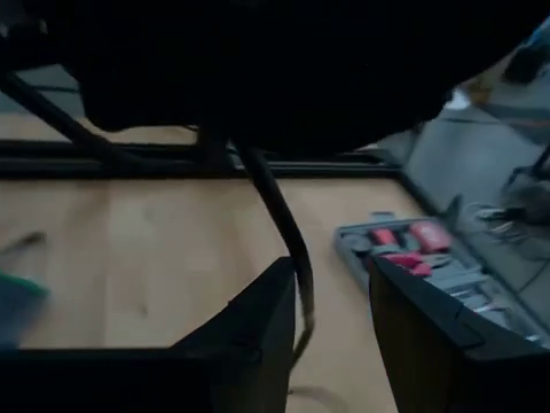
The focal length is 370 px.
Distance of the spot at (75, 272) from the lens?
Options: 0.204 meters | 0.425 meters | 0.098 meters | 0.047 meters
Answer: 0.425 meters
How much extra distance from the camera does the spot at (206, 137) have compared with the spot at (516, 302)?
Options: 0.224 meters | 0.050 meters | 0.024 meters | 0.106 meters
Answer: 0.106 meters
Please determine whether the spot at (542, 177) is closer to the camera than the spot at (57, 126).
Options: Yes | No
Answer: No
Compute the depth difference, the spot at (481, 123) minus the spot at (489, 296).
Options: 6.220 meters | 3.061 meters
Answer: 3.061 meters
